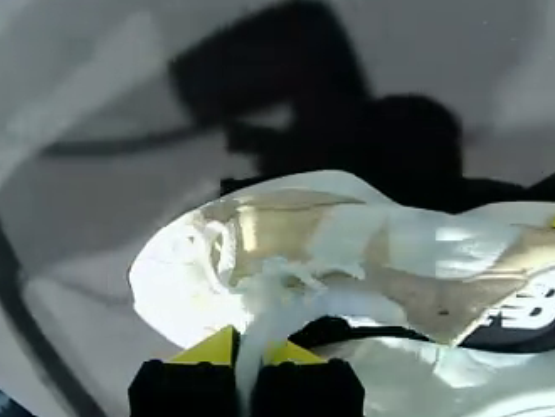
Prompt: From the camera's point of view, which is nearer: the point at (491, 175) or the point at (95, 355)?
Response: That's the point at (491, 175).

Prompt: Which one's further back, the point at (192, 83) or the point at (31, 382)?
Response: The point at (31, 382) is deeper.

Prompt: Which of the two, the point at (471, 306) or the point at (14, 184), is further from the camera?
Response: The point at (14, 184) is further.

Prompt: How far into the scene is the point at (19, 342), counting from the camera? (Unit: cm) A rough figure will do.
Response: About 36cm.

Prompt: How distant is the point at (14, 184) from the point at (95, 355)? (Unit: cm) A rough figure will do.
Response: Straight line: 19cm.

